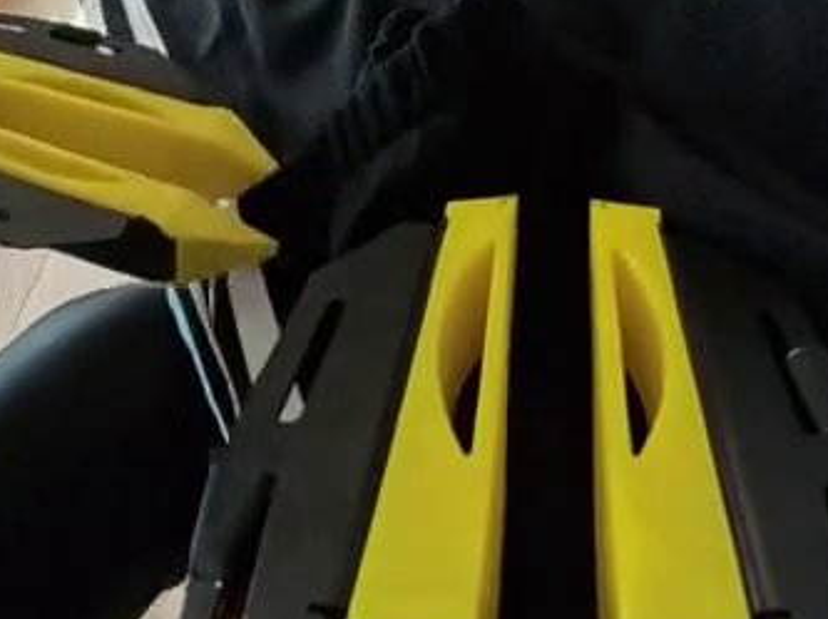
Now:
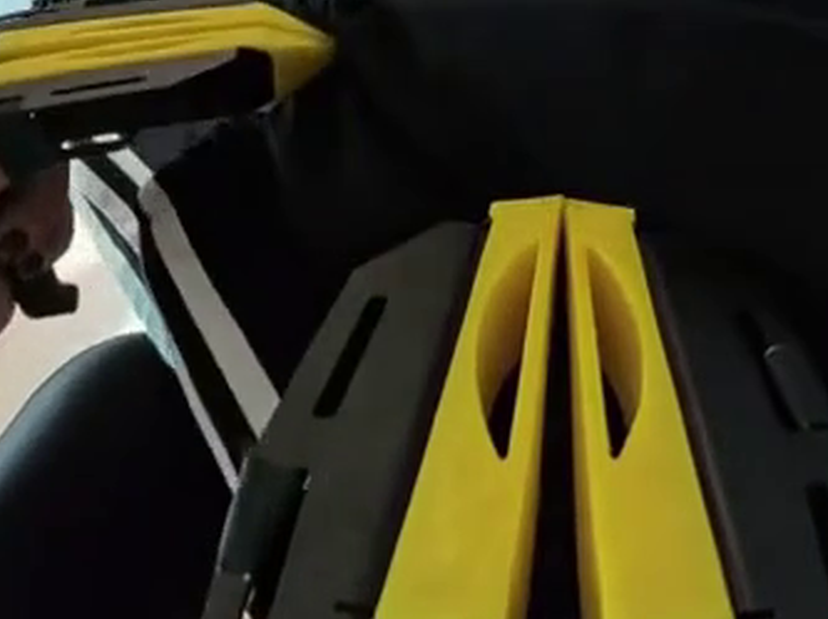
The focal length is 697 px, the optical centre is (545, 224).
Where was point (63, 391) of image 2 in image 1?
[53, 336]
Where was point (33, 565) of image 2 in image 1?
[4, 514]
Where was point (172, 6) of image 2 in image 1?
moved
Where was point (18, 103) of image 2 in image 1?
moved
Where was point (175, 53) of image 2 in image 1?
moved
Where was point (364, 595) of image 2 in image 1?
on the gripper
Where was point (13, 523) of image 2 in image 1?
out of view
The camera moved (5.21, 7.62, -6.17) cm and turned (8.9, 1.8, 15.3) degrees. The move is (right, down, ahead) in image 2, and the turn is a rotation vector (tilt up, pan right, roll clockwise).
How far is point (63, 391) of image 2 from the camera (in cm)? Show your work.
Same point in image 1: (53, 336)
Lens distortion: too large to triangulate
Depth by eye ≈ 35.8 cm
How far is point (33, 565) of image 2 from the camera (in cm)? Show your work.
Same point in image 1: (4, 514)
Lens distortion: too large to triangulate
Depth by eye ≈ 31.4 cm
